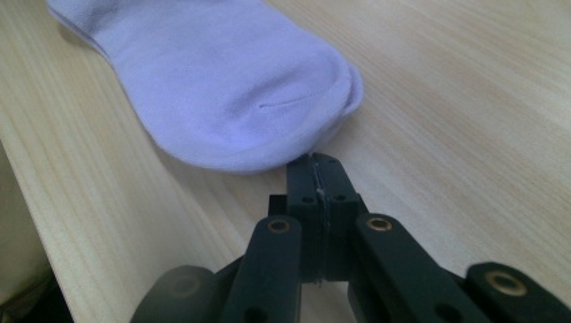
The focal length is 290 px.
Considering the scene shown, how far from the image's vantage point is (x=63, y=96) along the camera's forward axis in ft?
0.466

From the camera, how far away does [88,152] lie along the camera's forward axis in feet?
0.417

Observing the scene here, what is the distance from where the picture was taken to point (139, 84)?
131mm

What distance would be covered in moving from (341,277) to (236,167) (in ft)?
0.144

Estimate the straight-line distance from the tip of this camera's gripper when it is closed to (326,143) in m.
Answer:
0.015

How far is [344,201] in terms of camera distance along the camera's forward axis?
70 mm

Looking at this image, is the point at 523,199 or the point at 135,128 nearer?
the point at 523,199

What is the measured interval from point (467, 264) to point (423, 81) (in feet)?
0.257

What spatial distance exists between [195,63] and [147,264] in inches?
3.33

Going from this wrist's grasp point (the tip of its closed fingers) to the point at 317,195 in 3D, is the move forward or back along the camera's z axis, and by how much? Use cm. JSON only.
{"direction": "back", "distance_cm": 3.8}

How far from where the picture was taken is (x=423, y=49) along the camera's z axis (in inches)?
5.48

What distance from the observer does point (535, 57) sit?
0.133 metres

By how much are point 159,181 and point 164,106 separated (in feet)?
0.099

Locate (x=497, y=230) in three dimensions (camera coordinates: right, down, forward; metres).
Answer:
(0.075, 0.025, 0.102)

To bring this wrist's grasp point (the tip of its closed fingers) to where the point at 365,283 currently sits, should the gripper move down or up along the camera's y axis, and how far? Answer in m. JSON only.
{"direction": "down", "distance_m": 0.021}

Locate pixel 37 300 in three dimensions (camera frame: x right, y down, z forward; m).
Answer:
(-0.249, 0.140, 0.292)

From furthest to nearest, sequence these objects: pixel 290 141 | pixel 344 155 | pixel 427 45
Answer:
pixel 427 45 → pixel 344 155 → pixel 290 141

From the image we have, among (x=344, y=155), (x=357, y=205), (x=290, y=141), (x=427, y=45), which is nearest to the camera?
(x=357, y=205)

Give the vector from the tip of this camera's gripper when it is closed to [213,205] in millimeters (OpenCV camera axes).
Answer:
(-36, 10, 0)

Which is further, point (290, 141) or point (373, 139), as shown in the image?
point (373, 139)

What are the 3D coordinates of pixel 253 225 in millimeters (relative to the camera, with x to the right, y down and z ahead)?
(-12, 24, 109)

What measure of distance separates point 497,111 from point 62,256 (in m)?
0.182

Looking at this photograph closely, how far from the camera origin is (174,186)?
11.7 cm

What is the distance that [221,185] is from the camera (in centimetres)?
11.6

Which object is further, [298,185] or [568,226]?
[568,226]

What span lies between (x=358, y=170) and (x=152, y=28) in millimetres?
123

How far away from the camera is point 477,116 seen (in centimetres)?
12.2
